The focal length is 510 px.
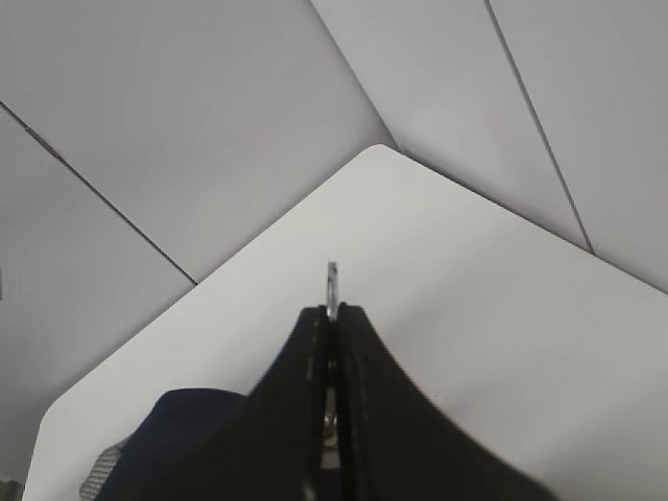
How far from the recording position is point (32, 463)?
2.115 ft

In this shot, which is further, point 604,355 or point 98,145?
point 98,145

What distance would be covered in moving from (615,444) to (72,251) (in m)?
0.64

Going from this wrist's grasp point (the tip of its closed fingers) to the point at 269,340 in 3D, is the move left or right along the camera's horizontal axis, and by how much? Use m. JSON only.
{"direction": "left", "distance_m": 0.070}

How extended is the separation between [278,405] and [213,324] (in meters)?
0.59

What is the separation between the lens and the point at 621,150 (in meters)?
0.28

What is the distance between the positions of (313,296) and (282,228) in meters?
0.19

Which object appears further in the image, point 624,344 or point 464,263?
point 464,263

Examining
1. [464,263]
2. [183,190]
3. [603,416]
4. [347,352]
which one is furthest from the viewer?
[183,190]

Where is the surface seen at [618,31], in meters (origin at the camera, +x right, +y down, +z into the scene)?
(0.123, -0.087, 0.226)

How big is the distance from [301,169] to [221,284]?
7.87 inches

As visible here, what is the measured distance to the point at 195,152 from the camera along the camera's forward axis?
0.69 metres

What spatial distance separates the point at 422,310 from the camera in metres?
0.45

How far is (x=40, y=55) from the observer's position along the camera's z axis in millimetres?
583

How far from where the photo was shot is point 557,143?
34.0cm

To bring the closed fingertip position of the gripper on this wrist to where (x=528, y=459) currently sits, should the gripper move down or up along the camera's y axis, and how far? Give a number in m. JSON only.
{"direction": "down", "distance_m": 0.111}

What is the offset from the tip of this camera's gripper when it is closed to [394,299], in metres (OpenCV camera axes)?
(0.055, 0.038, 0.358)

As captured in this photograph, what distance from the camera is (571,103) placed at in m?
0.30

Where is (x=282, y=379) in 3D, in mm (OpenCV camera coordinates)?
(-9, 24, 85)

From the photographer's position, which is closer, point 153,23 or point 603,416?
point 603,416

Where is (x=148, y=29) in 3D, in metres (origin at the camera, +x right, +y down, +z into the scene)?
(-0.223, -0.239, 0.612)

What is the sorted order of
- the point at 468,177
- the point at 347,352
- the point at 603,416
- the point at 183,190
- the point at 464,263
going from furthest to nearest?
the point at 183,190 > the point at 468,177 > the point at 464,263 > the point at 603,416 > the point at 347,352

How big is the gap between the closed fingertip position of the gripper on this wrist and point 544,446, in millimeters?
248

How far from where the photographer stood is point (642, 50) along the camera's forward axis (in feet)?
0.73

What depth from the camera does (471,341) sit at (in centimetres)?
39.5

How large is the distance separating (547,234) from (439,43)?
7.05 inches

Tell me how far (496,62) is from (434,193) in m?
0.24
